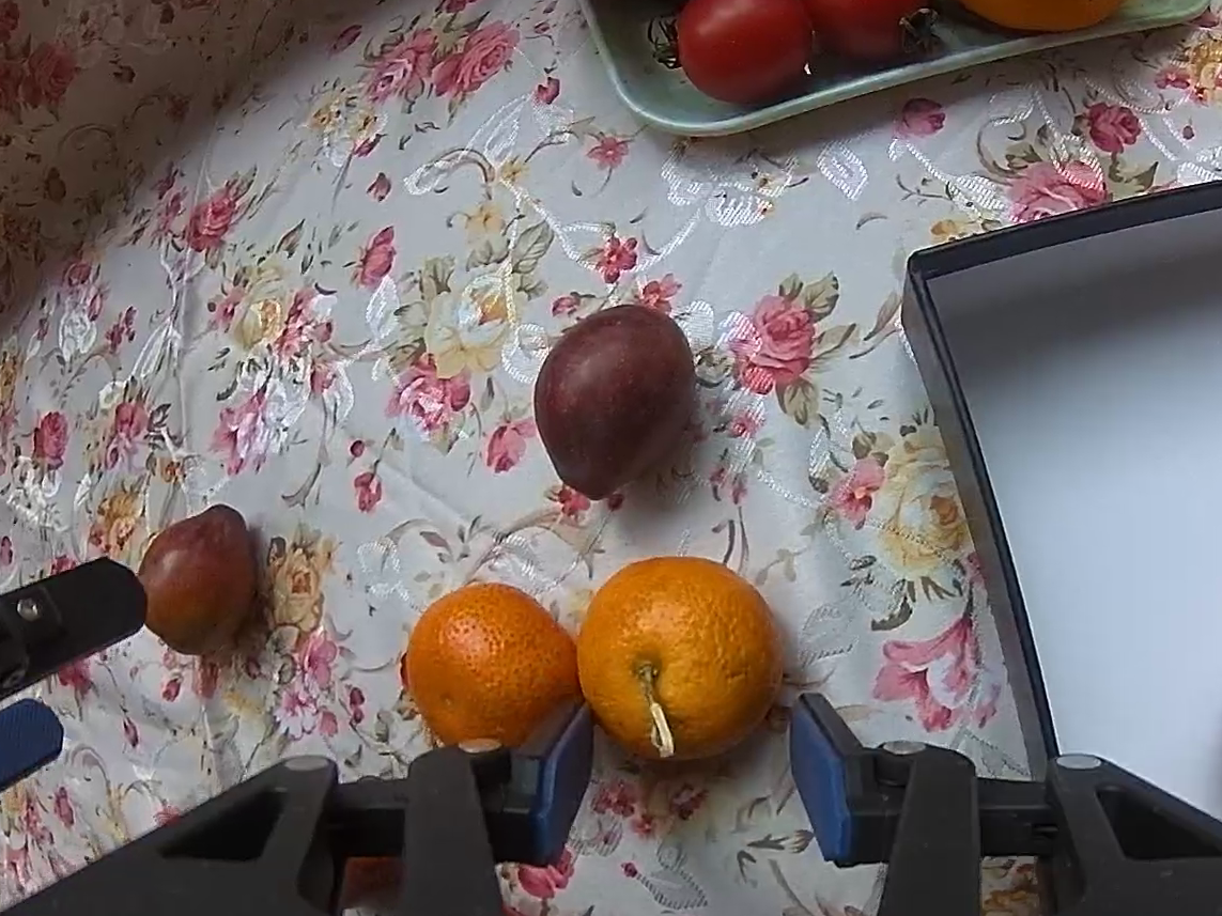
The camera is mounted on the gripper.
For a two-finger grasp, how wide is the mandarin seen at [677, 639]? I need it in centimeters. about 4.0 centimeters
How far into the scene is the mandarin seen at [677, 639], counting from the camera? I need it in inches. about 5.8 inches
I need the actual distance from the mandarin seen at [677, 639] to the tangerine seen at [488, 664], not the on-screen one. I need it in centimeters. about 3.9 centimeters
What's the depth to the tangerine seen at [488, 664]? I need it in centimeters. about 15.3 centimeters
